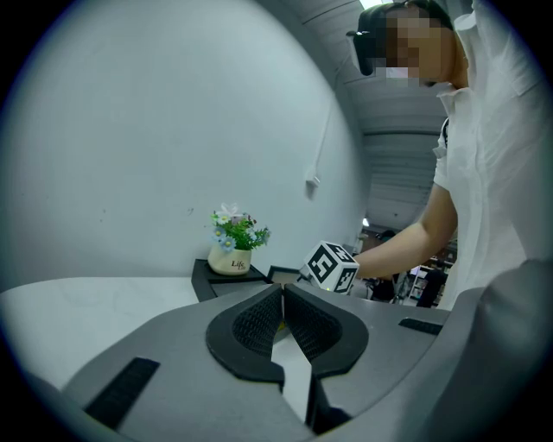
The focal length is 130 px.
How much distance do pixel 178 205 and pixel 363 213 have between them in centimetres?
243.1

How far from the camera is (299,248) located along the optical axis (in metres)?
0.790

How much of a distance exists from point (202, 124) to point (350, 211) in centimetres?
154.2

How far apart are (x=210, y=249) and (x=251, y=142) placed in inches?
16.15

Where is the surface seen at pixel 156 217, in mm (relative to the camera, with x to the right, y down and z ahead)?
(-335, -7, 284)

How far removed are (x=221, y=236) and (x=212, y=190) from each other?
17.8 cm

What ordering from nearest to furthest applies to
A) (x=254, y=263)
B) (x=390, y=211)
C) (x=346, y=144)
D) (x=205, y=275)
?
(x=205, y=275), (x=254, y=263), (x=346, y=144), (x=390, y=211)

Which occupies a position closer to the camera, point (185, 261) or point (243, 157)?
point (185, 261)

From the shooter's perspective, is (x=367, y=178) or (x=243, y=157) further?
(x=367, y=178)

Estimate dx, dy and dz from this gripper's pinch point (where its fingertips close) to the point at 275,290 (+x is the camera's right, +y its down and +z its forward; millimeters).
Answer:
(-10, 1, -16)

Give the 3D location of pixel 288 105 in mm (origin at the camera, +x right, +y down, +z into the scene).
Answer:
(47, -552, 506)

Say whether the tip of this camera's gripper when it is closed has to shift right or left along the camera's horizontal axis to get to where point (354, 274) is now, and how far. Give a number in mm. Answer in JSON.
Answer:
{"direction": "right", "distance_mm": 132}

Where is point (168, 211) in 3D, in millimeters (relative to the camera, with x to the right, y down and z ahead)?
(-310, -27, 303)

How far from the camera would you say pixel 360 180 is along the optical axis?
1539 mm

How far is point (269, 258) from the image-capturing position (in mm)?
625

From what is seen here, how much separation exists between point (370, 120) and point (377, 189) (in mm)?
1893

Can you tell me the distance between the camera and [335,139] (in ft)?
2.852

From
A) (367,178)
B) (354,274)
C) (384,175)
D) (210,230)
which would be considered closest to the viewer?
(354,274)

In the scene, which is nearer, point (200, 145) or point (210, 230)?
point (200, 145)

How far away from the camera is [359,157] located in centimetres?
136.6

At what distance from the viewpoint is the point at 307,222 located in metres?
0.792

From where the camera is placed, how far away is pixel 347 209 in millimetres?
1326

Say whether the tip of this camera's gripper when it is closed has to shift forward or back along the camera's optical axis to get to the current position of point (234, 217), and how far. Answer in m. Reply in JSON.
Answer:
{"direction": "forward", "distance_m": 0.230}

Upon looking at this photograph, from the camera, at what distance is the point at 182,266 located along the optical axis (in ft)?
1.153

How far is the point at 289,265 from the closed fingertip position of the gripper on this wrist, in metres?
0.687

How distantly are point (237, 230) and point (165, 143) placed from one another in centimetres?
31.5

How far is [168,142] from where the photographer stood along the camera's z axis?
26.3 centimetres
